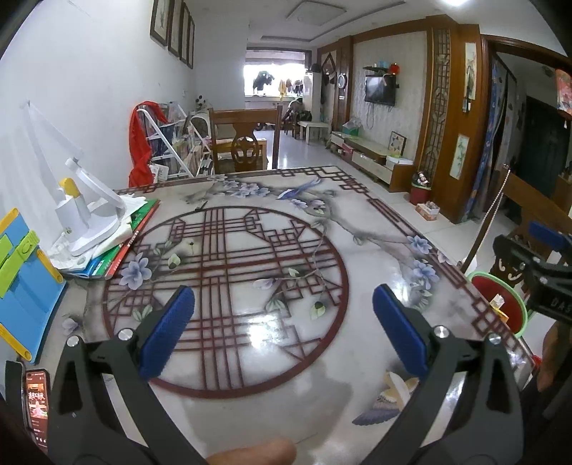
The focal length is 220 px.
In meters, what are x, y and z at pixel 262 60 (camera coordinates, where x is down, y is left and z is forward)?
(-3.991, 0.539, 4.250)

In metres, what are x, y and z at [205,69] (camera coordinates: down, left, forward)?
(-2.421, 1.240, 2.633)

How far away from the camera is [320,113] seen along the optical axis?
181.96 inches

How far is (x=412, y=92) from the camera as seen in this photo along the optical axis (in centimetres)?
211.7

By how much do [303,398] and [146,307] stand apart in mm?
253

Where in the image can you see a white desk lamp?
[86, 222]

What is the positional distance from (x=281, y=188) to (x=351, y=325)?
44.5 cm

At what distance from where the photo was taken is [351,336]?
25.2 centimetres

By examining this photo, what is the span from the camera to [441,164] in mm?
1963

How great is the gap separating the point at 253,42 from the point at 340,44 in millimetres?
1925

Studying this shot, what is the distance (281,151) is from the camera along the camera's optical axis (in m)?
3.758

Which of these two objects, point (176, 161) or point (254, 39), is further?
point (254, 39)

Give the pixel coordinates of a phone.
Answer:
(36, 404)

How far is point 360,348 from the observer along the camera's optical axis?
23.4 centimetres

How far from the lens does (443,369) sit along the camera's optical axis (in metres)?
0.046

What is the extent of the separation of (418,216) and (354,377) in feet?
7.500

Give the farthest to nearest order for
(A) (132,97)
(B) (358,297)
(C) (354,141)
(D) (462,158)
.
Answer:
(C) (354,141), (D) (462,158), (A) (132,97), (B) (358,297)

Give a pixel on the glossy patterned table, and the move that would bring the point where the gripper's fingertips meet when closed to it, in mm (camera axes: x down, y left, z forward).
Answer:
(250, 358), offset (124, 40, 95)

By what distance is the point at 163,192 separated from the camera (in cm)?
60.6

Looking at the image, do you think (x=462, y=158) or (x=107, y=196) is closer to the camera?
(x=107, y=196)
